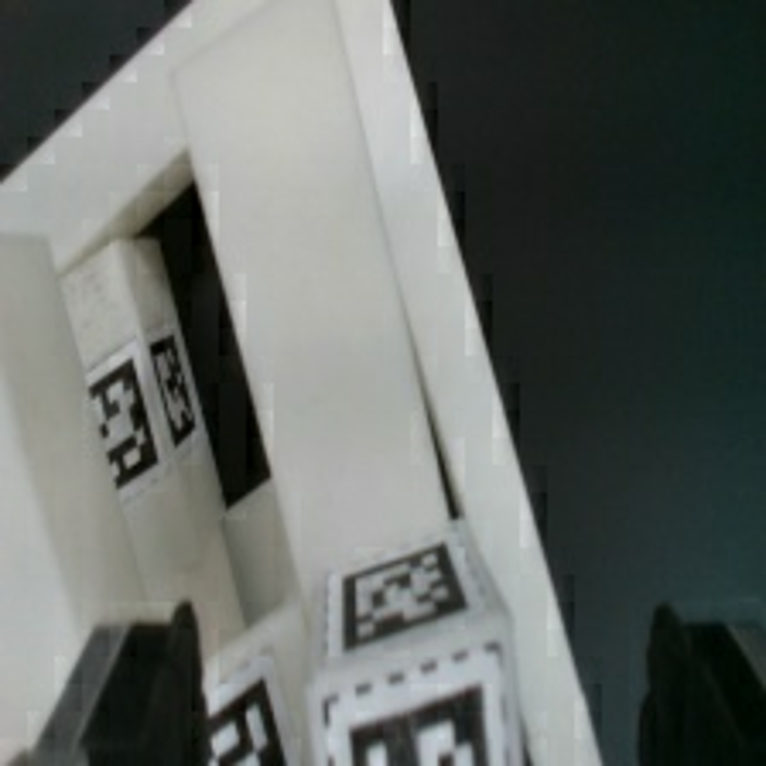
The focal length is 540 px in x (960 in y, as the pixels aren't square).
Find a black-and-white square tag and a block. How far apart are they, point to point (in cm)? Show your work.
Black-and-white square tag: at (117, 398), depth ≈ 17.3 cm
Block: at (415, 661), depth ≈ 8.2 cm
Difference in the image plane ≈ 9.3 cm
Depth difference = 17.3 - 8.2 = 9.1 cm
Distance = sqrt(difference in the image plane^2 + depth difference^2) = sqrt(9.3^2 + 9.1^2) = 13.0 cm
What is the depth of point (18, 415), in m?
0.104
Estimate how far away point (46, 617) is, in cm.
10.4
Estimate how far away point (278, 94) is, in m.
0.104
